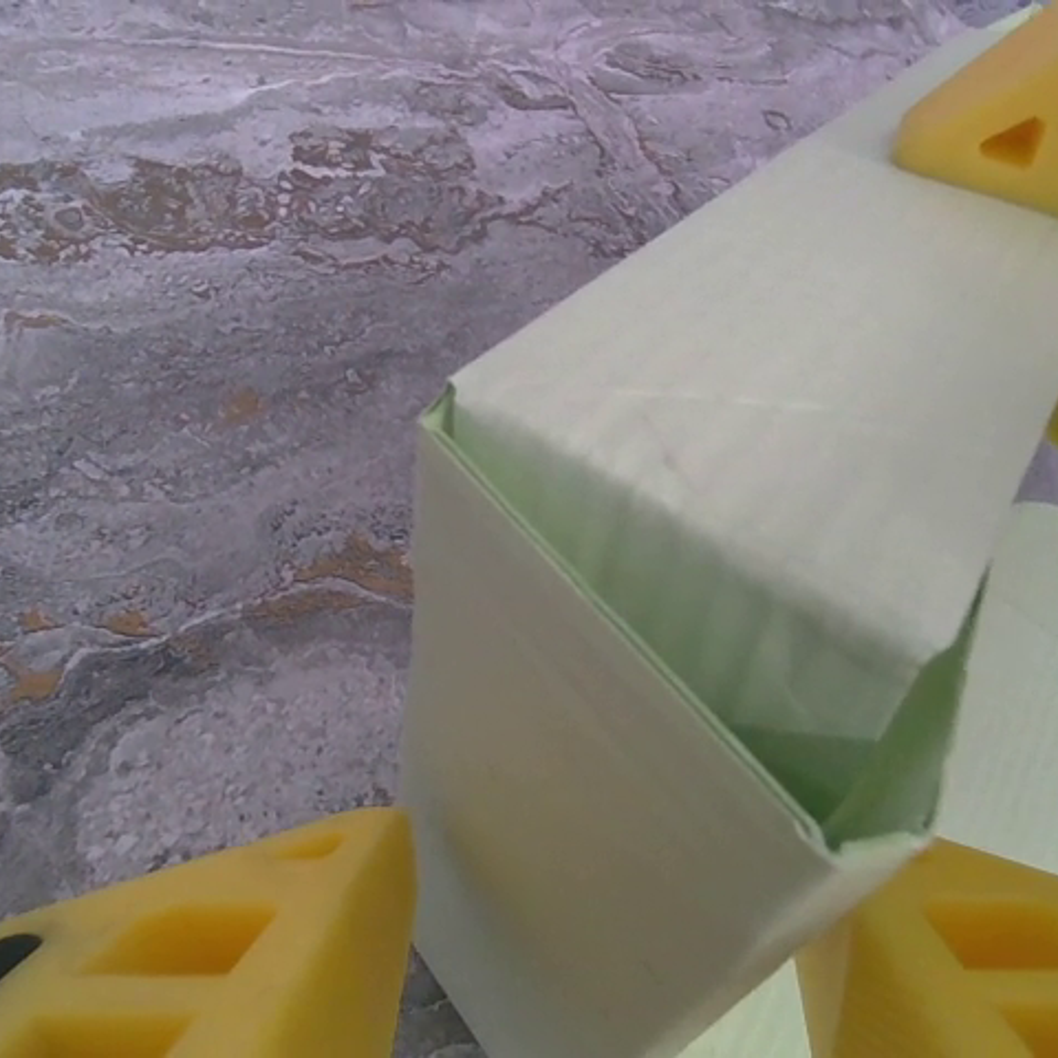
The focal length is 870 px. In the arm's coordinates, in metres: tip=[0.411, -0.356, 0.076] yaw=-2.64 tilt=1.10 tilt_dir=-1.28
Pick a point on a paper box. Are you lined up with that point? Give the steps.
Paper box: pixel (752, 439)
Spot straight below the gripper: (598, 855)
Offset right in the image ~ -0.009 m (measured parallel to the ground, though from here the point appears right of the landing spot)
Offset up in the image ~ 0.016 m
Image right, in the arm's axes = (cos(yaw), sin(yaw)) = (cos(-2.64), sin(-2.64)) = (-0.877, -0.481)
Image up, in the arm's axes = (-sin(yaw), cos(yaw)) = (0.481, -0.877)
Move = offset right * image right + offset up * image up = -0.009 * (-0.877, -0.481) + 0.016 * (0.481, -0.877) = (0.016, -0.010) m
Goal = tip + move = (0.411, -0.356) + (0.016, -0.010) = (0.427, -0.366) m
Length of the move = sqrt(0.016**2 + (-0.010)**2) = 0.019 m
Lined up (within 0.02 m)? 0.019 < 0.02, so yes
